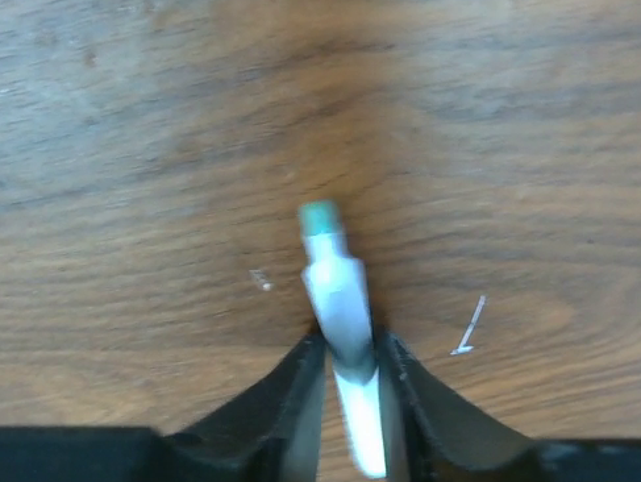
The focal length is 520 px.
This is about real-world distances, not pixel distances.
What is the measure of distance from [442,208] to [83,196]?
8.2cm

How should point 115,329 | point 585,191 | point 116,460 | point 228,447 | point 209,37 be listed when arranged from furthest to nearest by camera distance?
point 115,329
point 585,191
point 209,37
point 228,447
point 116,460

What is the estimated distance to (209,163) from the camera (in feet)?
0.376

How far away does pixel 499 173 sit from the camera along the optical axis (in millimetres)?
118

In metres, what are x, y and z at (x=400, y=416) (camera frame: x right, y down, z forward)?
(0.015, 0.033, 0.095)

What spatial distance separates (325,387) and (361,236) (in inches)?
2.30

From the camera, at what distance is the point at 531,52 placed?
10.2 cm

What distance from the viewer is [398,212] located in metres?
0.124

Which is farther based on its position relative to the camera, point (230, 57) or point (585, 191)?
point (585, 191)

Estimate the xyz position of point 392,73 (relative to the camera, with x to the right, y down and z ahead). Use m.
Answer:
(0.014, -0.033, 0.104)

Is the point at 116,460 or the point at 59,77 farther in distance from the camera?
the point at 59,77

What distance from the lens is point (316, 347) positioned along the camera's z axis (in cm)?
13.3

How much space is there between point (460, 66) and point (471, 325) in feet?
0.249

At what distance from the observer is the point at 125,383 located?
157 mm

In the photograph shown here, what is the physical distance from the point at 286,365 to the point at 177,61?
6.4cm

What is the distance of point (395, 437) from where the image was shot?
107 millimetres

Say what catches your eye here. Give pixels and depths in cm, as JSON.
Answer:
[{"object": "white pen", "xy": [346, 321], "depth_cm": 13.5}]

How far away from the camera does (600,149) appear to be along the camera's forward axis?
115mm
